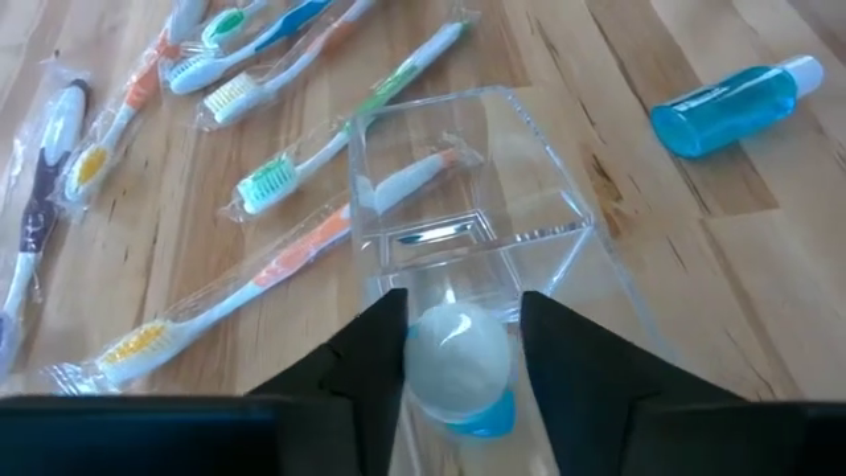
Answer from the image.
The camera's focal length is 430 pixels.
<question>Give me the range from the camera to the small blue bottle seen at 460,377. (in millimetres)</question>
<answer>The small blue bottle seen at 460,377 sits about 84 millimetres away.</answer>
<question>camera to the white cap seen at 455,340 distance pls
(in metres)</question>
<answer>It's roughly 0.086 metres from the lens.</answer>
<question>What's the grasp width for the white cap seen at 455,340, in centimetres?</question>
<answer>Around 2.1 centimetres across.</answer>
